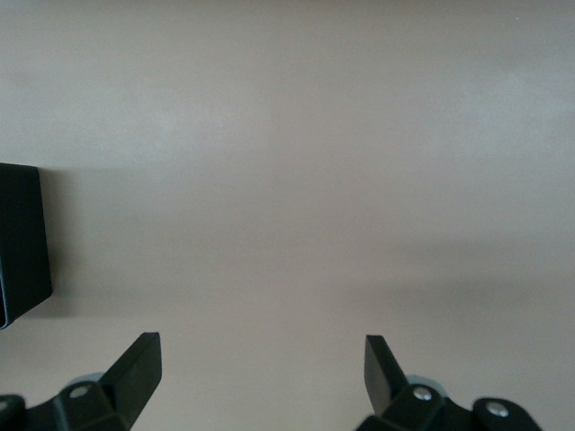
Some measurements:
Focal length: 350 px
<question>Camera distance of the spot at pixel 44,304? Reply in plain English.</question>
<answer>About 584 mm from the camera.</answer>
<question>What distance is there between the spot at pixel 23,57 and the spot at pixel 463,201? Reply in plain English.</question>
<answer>717 mm</answer>
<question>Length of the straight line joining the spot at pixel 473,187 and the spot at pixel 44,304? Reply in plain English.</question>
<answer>Somewhere around 729 mm.</answer>
